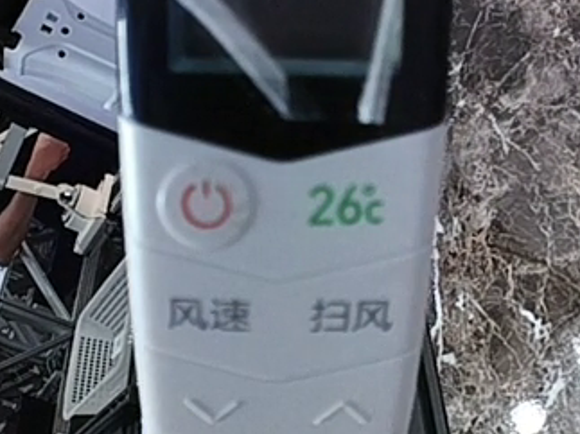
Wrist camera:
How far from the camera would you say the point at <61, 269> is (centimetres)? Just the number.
373.0
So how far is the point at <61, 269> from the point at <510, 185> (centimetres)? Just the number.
369.6
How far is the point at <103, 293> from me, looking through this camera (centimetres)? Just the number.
123.5
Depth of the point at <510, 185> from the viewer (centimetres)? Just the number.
42.1
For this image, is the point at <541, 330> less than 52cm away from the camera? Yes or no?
Yes.
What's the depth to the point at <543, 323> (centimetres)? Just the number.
35.3
